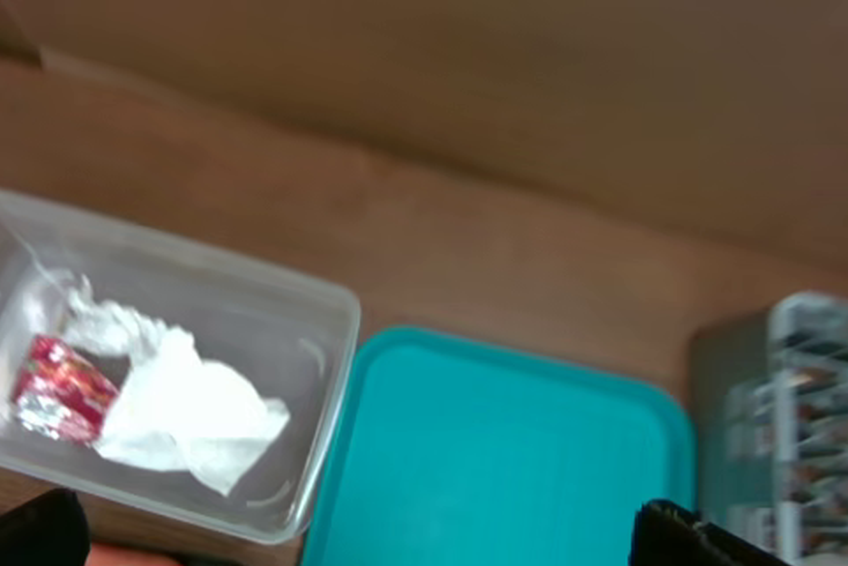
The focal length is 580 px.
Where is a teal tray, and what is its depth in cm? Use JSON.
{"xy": [506, 450], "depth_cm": 49.4}
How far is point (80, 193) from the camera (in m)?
0.556
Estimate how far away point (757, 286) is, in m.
0.567
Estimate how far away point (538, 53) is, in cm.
43.3
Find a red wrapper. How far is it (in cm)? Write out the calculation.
Location: (64, 395)
Edge pixels: (47, 434), (79, 356)
Apparent size = √((79 - 47)² + (434 - 356)²) = 84 px
Real size ≈ 6.6 cm
Distance from the camera = focal length × real size / apparent size = 580 × 6.6 / 84 = 45.6 cm
